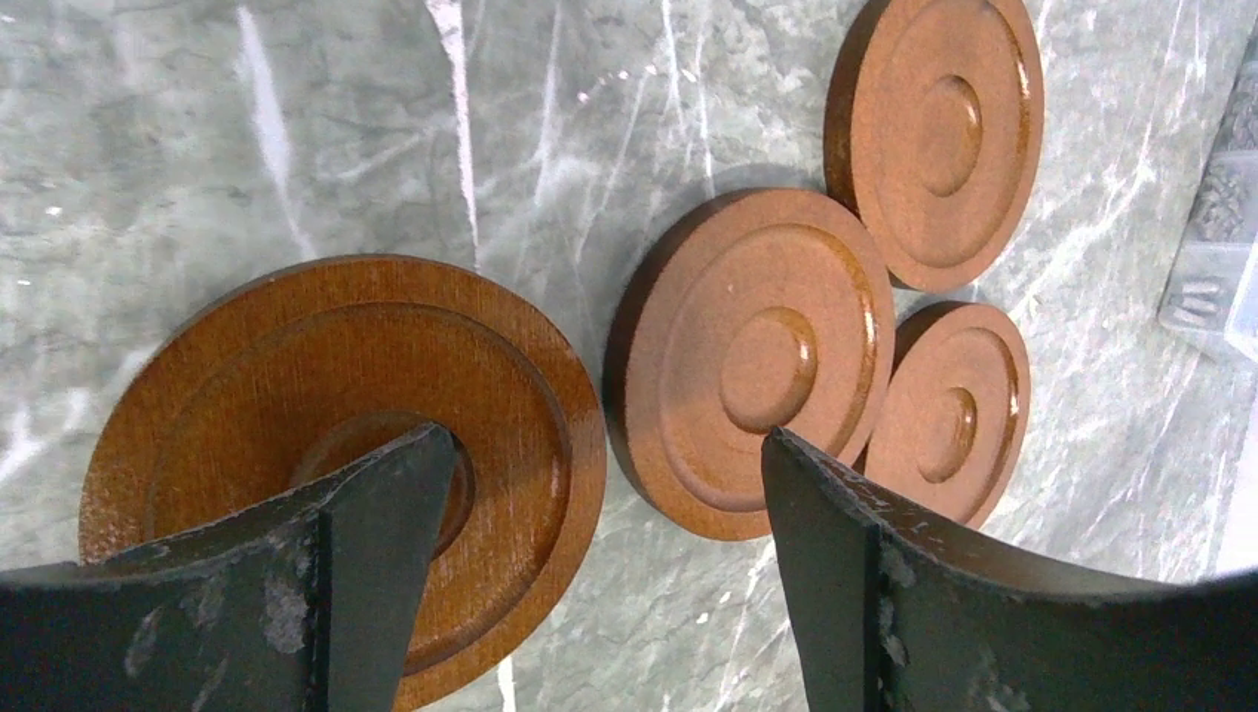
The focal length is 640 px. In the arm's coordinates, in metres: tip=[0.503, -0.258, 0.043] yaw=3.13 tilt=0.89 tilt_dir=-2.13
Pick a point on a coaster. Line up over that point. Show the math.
Coaster: pixel (752, 337)
Going straight down, the gripper lands at: (575, 423)
Offset right in the picture ≈ 0.064 m
Offset up in the picture ≈ 0.018 m
Picture right, in the arm's axes = (cos(yaw), sin(yaw)) = (cos(3.13), sin(3.13)) = (-1.000, 0.012)
Picture up, in the arm's axes = (-sin(yaw), cos(yaw)) = (-0.012, -1.000)
Move = offset right × picture right + offset up × picture up = 0.064 × (-1.000, 0.012) + 0.018 × (-0.012, -1.000) = (-0.064, -0.017) m
Target = tip + move = (0.503, -0.258) + (-0.064, -0.017) = (0.439, -0.275) m
Distance to move = √((-0.064)² + (-0.017)²) = 0.066 m
Already lined up (within 0.02 m)? 0.066 ≥ 0.02, so no
